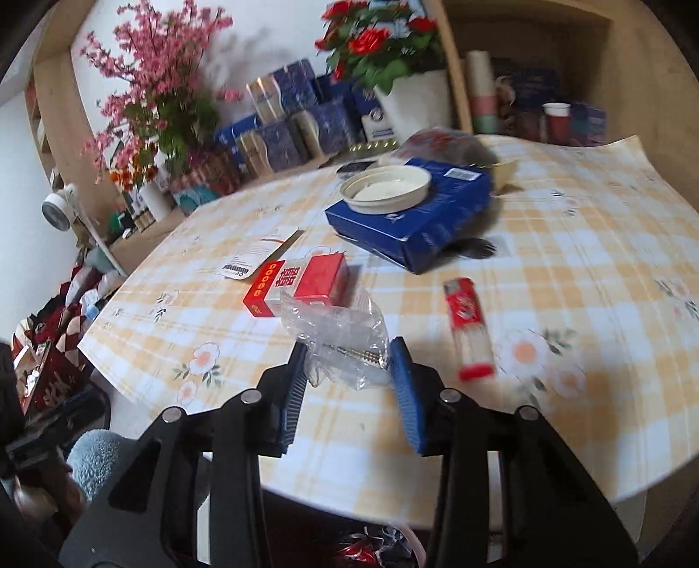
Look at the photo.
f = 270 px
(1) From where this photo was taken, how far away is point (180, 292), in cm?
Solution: 34.1
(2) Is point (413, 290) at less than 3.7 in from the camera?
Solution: Nope
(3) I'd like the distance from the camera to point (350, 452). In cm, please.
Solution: 13.5
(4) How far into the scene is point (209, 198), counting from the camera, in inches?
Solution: 29.7
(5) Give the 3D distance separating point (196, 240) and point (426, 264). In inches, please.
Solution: 18.1
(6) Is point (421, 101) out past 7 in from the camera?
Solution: Yep
